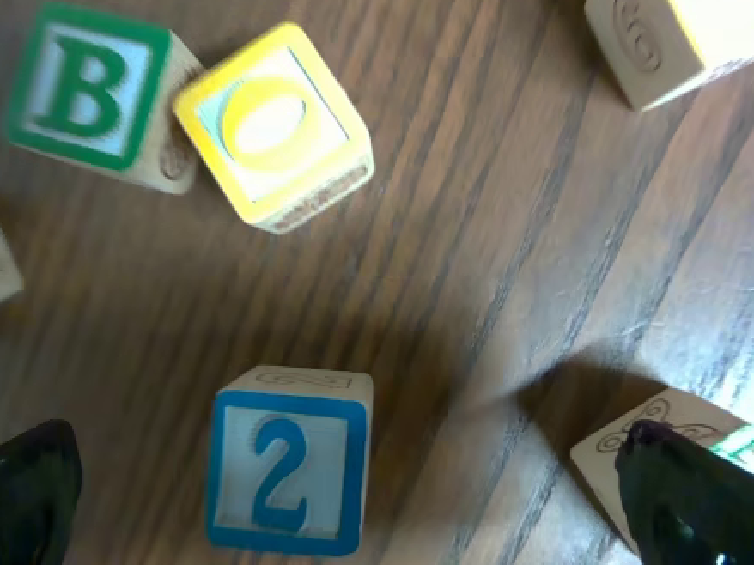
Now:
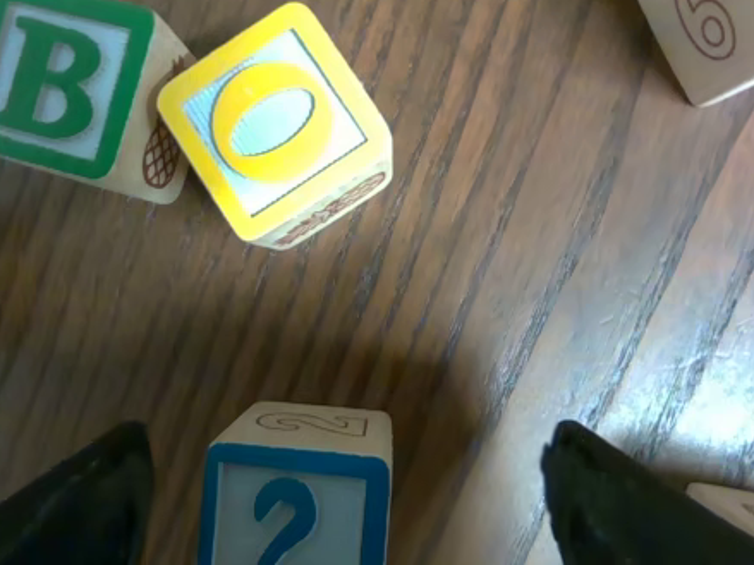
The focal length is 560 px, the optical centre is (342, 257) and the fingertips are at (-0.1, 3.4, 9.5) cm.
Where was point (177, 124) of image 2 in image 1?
[191, 126]
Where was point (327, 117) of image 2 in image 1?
[316, 120]
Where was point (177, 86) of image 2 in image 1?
[190, 93]
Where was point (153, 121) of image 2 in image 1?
[170, 122]
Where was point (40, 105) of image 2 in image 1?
[74, 109]
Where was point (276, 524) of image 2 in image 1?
[273, 458]
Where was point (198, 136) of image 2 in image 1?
[209, 136]
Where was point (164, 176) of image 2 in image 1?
[177, 169]
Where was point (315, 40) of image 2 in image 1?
[307, 56]
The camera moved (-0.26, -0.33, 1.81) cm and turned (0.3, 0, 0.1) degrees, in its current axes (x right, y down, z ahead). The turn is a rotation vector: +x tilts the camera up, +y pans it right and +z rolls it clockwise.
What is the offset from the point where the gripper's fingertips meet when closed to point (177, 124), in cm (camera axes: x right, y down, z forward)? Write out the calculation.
Match in image 1: (191, 126)
Lens distortion: small
Corrected for the turn = (191, 126) rotated by (-0.3, 0, -0.1) degrees = (191, 129)
Parallax in x = 191 - 177 = 14 px
Pixels from centre = 191 - 342 = -151 px
Depth = (focal length * move right - pixels from centre * move ahead) / parallax = (560 * (-0.26) - (-151) * 1.81) / 14 = (-145.6 - (-273.31)) / 14 = 127.71 / 14 = 9.1 cm
Right of the camera = (x - centre x) * depth / focal length = (177 - 342) * 9.1 / 560 = -2.7 cm
Down from the camera = (y - centre y) * depth / focal length = (124 - 257) * 9.1 / 560 = -2.2 cm
Offset = (right, down, depth) - fingertips = (-2.7, -2.2, 9.1) - (-0.1, 3.4, 9.5) = (-2.6, -5.6, -0.4) cm
Between the fingers? no
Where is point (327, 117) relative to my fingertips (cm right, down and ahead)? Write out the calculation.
Match in image 1: (316, 120)
Lens distortion: small
Corrected for the turn = (316, 120) rotated by (-0.3, 0, -0.1) degrees = (316, 123)
Parallax in x = 316 - 327 = -11 px
Pixels from centre = 316 - 342 = -26 px
Depth = (focal length * move right - pixels from centre * move ahead) / parallax = (560 * (-0.26) - (-26) * 1.81) / (-11) = (-145.6 - (-47.06)) / (-11) = -98.54 / (-11) = 9.0 cm
Right of the camera = (x - centre x) * depth / focal length = (327 - 342) * 9.0 / 560 = -0.2 cm
Down from the camera = (y - centre y) * depth / focal length = (117 - 257) * 9.0 / 560 = -2.2 cm
Offset = (right, down, depth) - fingertips = (-0.2, -2.2, 9.0) - (-0.1, 3.4, 9.5) = (-0.1, -5.6, -0.5) cm
Between the fingers? no
